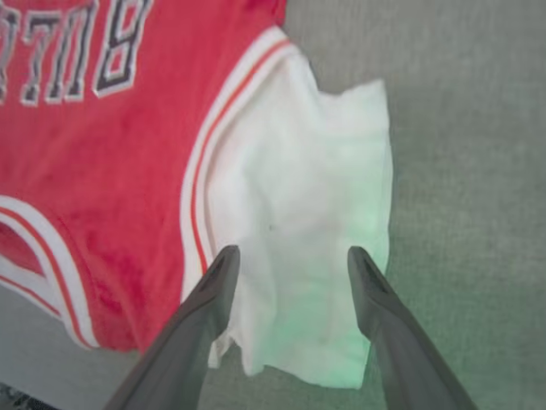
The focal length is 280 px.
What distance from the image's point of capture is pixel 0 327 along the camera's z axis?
17.1 centimetres

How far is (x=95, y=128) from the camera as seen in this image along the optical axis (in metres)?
0.16

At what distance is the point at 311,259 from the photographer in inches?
4.72

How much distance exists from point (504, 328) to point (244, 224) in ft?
0.36

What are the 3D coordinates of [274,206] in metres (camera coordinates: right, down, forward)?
(0.001, 0.001, 0.121)

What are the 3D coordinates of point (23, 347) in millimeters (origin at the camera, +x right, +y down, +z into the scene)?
(-149, 85, 164)

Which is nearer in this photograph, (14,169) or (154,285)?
(154,285)

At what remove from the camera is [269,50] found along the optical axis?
119 millimetres

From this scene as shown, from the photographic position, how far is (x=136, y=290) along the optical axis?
143 millimetres

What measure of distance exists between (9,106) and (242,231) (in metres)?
0.19

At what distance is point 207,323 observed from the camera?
7.4 cm

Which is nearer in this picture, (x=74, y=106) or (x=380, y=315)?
(x=380, y=315)

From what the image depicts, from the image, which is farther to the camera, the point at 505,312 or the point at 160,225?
the point at 160,225

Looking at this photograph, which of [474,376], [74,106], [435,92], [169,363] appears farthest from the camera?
[74,106]

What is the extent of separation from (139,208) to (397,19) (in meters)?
0.15

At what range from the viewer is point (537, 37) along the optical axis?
114mm

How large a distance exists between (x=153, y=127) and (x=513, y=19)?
0.18m

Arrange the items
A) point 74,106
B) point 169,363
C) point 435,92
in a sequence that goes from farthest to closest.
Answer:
point 74,106 → point 435,92 → point 169,363

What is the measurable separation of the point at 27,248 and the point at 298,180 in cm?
16.7

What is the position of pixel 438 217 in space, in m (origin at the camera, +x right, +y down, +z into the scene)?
(0.068, 0.005, 0.112)

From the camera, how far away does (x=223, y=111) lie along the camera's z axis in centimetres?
12.5

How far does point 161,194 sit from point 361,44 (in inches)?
4.68

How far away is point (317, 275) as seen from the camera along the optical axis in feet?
0.40
